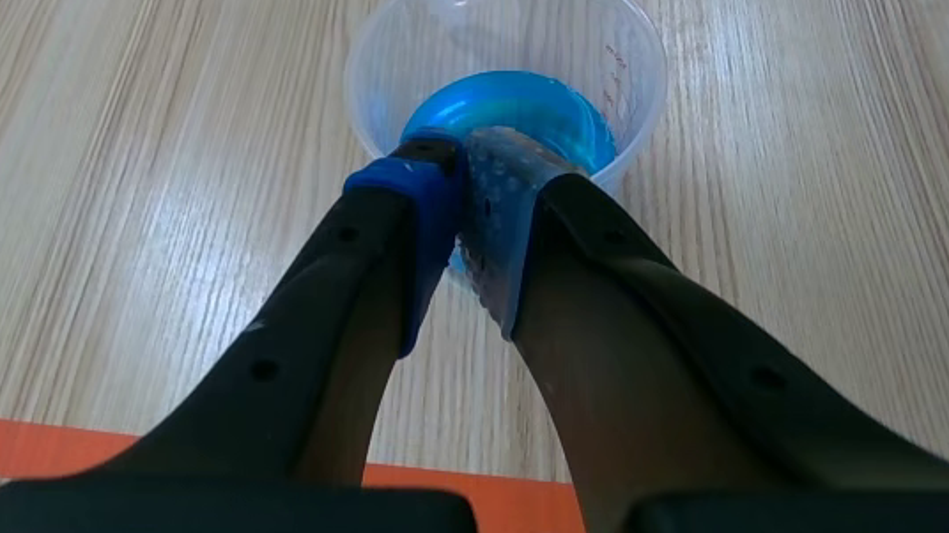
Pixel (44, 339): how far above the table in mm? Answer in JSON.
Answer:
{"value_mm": 0}
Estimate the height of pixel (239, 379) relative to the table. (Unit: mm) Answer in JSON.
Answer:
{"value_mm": 184}
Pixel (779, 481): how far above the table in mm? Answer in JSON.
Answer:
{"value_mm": 182}
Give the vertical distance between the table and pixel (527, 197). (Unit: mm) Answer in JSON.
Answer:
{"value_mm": 156}
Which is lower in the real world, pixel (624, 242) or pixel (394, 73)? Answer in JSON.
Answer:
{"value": "pixel (394, 73)"}
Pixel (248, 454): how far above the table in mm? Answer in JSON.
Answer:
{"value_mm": 188}
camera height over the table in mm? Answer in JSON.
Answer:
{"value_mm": 248}
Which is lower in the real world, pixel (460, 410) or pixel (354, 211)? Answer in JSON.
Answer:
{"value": "pixel (460, 410)"}
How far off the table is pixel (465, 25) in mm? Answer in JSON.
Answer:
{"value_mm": 67}
